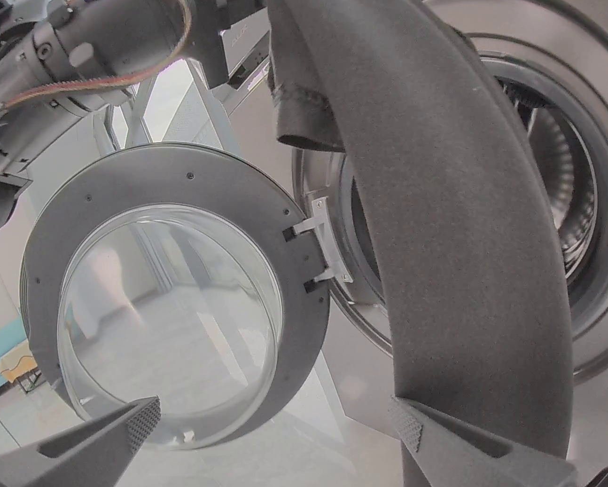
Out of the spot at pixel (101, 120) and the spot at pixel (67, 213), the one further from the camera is the spot at pixel (101, 120).
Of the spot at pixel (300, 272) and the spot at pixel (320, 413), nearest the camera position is the spot at pixel (300, 272).
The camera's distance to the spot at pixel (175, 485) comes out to 15in.
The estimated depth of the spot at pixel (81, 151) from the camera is 112in.
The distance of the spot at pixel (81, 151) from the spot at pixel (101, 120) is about 24in.
